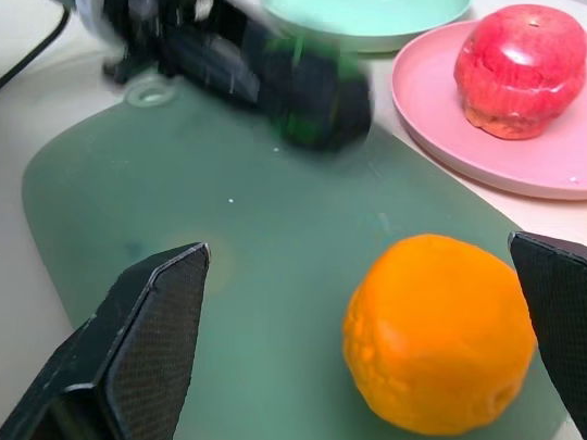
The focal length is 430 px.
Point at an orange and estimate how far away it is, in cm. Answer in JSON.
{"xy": [439, 344], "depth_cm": 13.1}
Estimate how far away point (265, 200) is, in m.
0.243
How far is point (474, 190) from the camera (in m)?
0.252
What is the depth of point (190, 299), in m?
0.087
